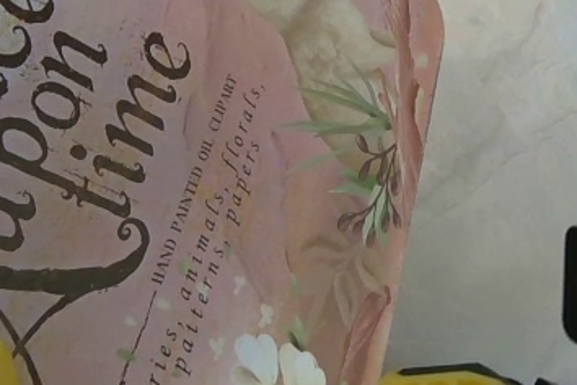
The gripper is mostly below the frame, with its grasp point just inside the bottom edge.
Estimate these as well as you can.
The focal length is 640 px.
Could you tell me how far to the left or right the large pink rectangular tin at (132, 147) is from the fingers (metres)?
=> Left 0.035 metres
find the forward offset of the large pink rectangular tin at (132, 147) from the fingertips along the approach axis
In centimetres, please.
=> 3.8 centimetres
